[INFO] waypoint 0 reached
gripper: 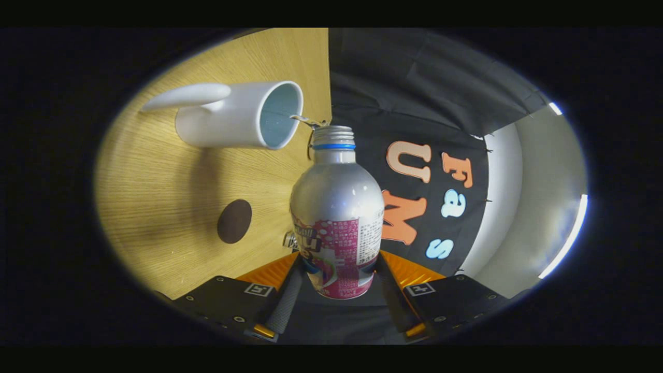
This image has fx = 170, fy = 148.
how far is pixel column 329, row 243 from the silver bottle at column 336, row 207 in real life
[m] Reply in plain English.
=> The distance from the silver bottle at column 336, row 207 to pixel column 329, row 243 is 0.03 metres.
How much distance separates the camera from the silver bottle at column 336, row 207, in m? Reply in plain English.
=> Relative to the camera, the silver bottle at column 336, row 207 sits at a depth of 0.09 metres.
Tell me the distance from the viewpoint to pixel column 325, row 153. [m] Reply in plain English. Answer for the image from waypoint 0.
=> The image puts pixel column 325, row 153 at a depth of 0.10 metres.
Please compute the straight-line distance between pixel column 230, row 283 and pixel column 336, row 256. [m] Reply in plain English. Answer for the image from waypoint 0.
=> Measured point to point, pixel column 230, row 283 and pixel column 336, row 256 are 0.07 metres apart.
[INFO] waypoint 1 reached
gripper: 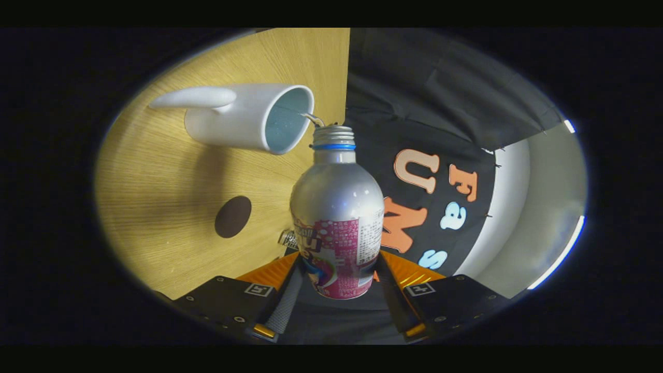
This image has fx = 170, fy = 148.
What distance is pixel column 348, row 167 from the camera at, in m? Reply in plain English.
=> The camera sees pixel column 348, row 167 at a depth of 0.11 metres.
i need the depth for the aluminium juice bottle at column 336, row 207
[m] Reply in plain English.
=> The aluminium juice bottle at column 336, row 207 appears at a camera distance of 0.09 metres.
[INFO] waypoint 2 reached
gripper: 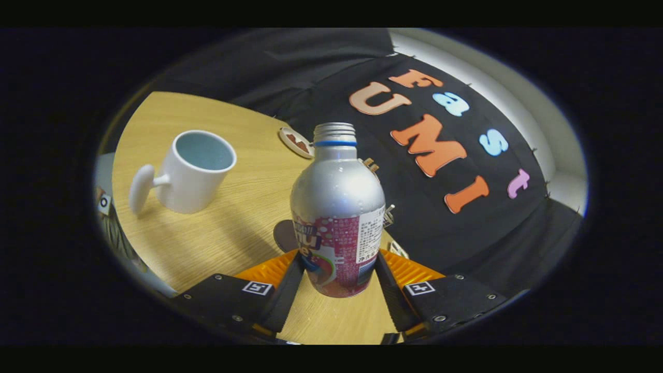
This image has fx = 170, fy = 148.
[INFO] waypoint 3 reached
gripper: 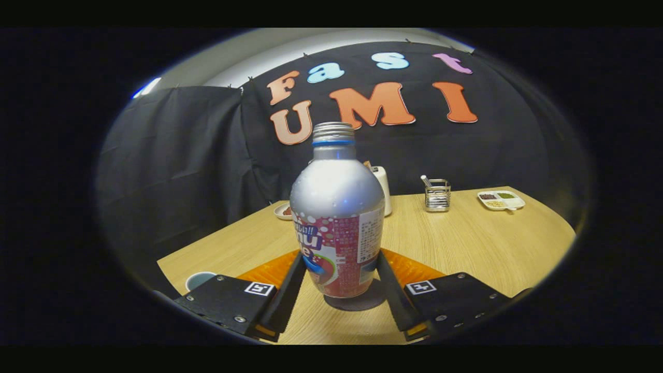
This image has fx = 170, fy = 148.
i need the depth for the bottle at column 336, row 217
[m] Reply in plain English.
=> The camera depth at the bottle at column 336, row 217 is 0.10 metres.
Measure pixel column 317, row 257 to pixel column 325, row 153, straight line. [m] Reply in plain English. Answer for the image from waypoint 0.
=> Pixel column 325, row 153 lies at a distance from pixel column 317, row 257 of about 0.08 metres.
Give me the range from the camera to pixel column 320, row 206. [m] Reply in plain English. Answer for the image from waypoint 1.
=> From the lens, pixel column 320, row 206 is about 0.10 metres away.
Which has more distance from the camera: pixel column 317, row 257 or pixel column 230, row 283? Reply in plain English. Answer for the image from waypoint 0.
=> From the camera's viewpoint, the farther of pixel column 230, row 283 and pixel column 317, row 257 is pixel column 317, row 257.
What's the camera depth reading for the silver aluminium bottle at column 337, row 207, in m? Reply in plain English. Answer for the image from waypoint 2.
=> The camera depth at the silver aluminium bottle at column 337, row 207 is 0.09 metres.
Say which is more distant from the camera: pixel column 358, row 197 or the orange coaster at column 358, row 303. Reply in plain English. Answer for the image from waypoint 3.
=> Out of pixel column 358, row 197 and the orange coaster at column 358, row 303, the one further from the camera is the orange coaster at column 358, row 303.
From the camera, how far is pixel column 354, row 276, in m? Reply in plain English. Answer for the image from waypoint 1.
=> The range from the camera to pixel column 354, row 276 is 0.11 metres.
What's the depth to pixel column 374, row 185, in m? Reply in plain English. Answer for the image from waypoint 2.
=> The distance between the lens and pixel column 374, row 185 is 0.11 metres.
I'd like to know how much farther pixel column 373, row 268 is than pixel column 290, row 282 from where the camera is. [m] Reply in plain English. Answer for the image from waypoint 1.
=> From the viewpoint, pixel column 373, row 268 is farther than pixel column 290, row 282 by approximately 0.03 metres.
